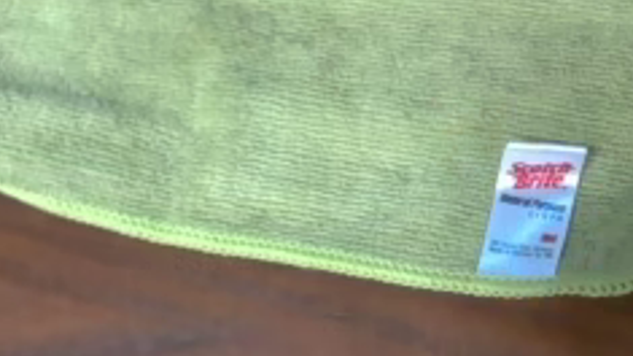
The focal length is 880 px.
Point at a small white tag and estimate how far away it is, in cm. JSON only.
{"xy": [542, 165], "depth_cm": 22.9}
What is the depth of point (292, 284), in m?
0.237
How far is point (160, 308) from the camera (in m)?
0.240
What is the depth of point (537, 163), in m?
0.229
